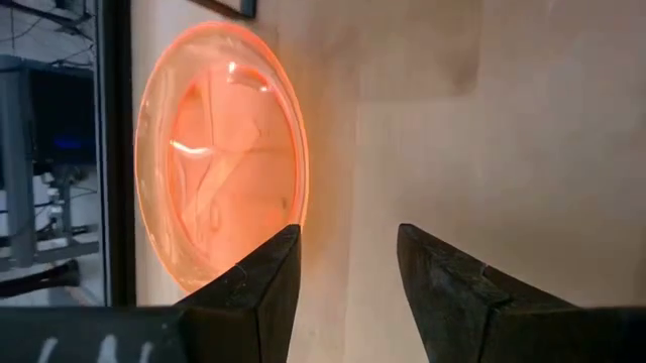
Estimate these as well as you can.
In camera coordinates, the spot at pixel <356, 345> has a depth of 0.16 metres.
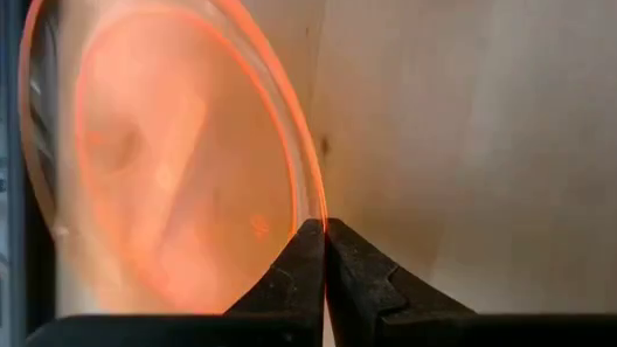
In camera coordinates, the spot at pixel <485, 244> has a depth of 0.10 metres.
